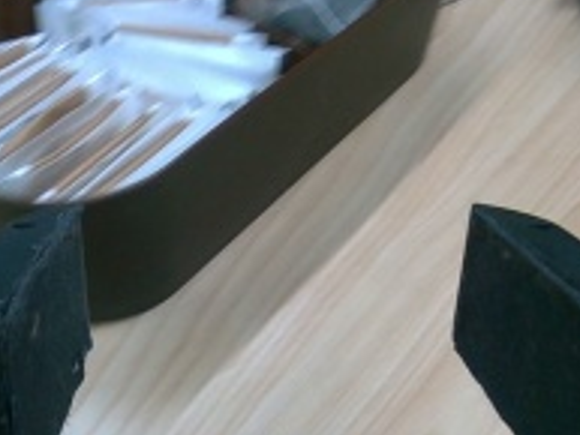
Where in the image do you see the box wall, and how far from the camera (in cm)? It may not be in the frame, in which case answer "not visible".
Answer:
[193, 226], 21.8 cm
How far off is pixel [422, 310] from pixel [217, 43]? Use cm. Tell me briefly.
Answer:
Close to 12.3 cm.
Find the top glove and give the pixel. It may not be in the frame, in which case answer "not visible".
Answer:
not visible
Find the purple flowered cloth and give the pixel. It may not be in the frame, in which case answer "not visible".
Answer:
not visible
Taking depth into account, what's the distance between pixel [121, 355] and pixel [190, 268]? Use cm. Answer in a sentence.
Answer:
They're about 4.0 cm apart.
